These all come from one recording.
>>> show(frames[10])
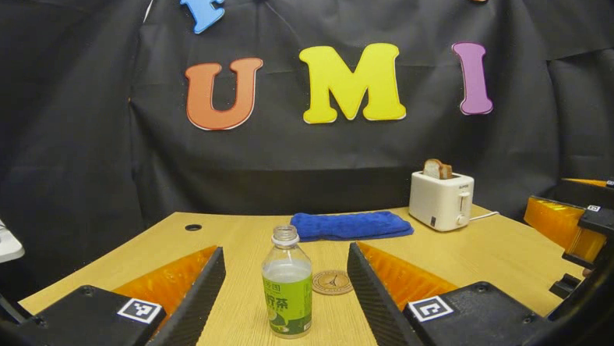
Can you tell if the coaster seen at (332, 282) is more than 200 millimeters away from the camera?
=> yes
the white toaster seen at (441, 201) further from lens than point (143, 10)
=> no
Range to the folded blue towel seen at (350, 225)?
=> The folded blue towel seen at (350, 225) sits about 628 millimeters away.
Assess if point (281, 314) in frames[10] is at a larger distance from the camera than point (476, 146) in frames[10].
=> no
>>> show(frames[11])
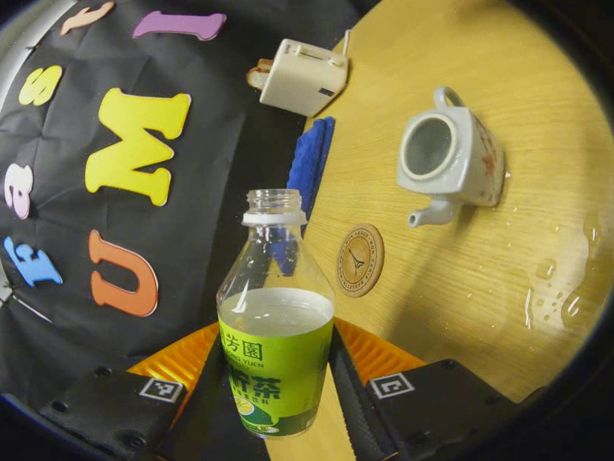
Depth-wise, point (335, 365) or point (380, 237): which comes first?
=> The nearer one is point (335, 365).
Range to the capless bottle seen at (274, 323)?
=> I'd say 91 millimeters.
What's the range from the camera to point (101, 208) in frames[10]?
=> Looks like 641 millimeters.
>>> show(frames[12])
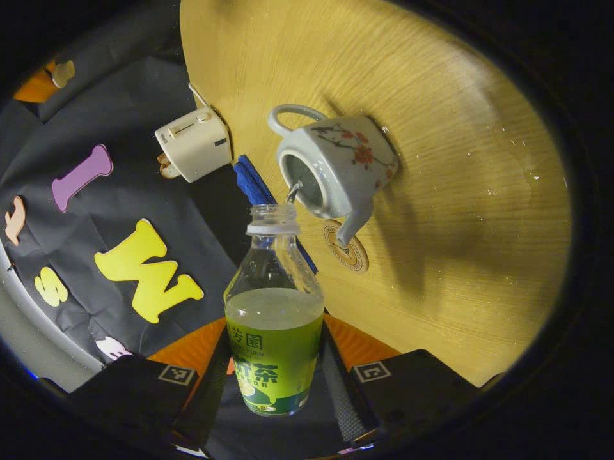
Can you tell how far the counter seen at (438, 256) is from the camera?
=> Maybe 146 millimeters.
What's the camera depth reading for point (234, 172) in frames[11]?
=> Estimated at 555 millimeters.
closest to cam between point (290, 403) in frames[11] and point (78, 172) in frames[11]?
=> That would be point (290, 403) in frames[11].
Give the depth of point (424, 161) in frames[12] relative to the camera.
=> 109 millimeters or so.
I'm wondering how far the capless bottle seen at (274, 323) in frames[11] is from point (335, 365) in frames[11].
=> Best guess: 43 millimeters.
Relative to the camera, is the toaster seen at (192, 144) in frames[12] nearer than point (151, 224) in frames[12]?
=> yes
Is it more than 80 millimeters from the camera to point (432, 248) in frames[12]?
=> yes
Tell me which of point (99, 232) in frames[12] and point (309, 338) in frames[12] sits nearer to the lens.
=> Point (309, 338) in frames[12] is nearer the lens.
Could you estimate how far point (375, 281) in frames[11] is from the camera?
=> Maybe 218 millimeters.
